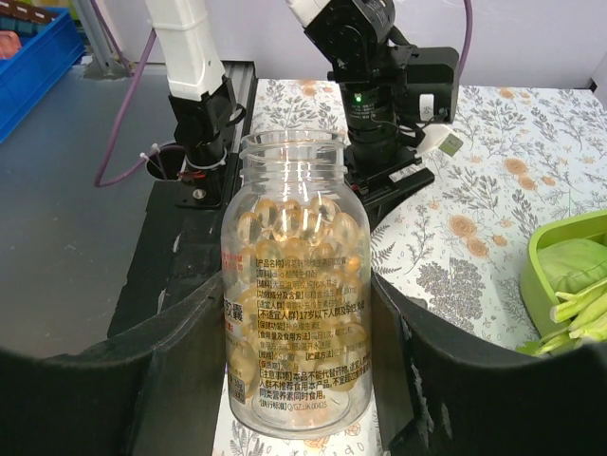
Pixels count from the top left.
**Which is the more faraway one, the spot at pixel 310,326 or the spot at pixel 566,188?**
the spot at pixel 566,188

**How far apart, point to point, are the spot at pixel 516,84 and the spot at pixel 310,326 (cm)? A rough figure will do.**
approx. 93 centimeters

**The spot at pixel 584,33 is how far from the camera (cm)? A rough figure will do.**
approx. 74 centimeters

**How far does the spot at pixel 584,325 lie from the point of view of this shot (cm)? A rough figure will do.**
approx. 34 centimeters

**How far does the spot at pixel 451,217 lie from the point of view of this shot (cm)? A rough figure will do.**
approx. 56 centimeters

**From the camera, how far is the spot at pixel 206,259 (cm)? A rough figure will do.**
approx. 51 centimeters

